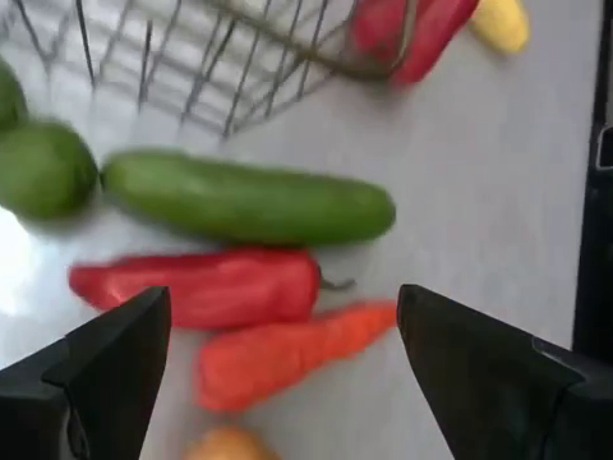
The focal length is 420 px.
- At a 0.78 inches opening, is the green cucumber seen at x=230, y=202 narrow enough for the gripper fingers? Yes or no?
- No
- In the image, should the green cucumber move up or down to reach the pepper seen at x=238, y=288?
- Down
